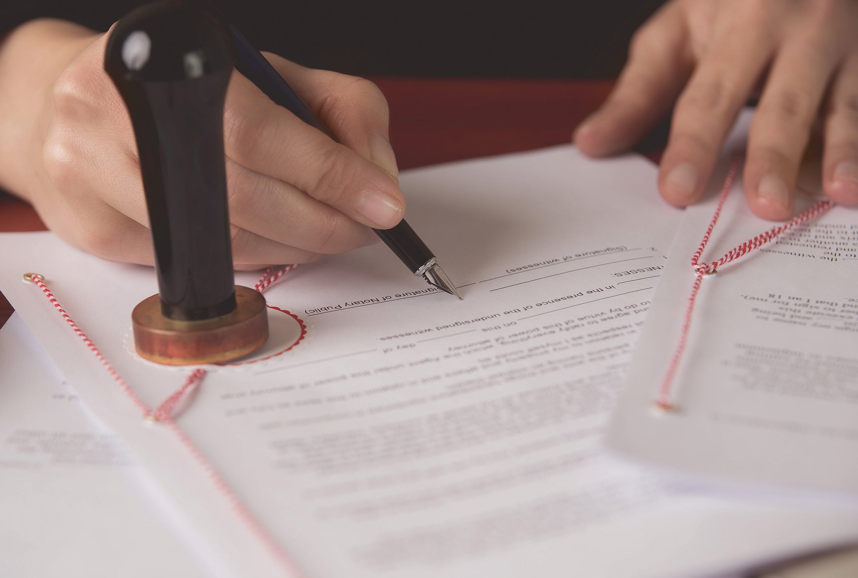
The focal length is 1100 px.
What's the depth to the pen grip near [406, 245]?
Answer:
Around 13.6 in.
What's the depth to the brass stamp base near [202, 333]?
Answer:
Around 11.7 in.
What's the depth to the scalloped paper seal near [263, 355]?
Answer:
Around 12.3 in.
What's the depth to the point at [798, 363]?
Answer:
Around 11.9 in.
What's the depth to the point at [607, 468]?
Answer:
Around 10.6 in.
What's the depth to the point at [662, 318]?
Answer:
Around 12.7 in.
